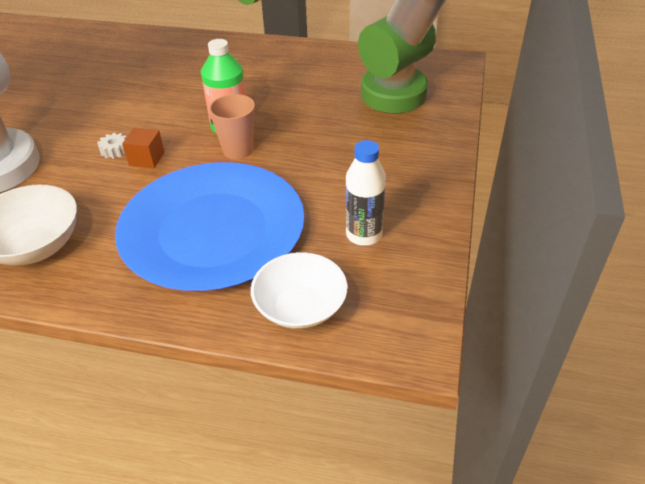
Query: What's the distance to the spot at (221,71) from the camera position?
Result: 97.5 cm
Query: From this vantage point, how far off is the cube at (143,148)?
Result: 96.4 cm
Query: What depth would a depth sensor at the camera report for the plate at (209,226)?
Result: 88.6 cm
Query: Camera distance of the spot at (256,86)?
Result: 115.7 cm
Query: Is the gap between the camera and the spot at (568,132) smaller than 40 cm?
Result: no
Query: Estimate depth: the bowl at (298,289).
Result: 79.7 cm
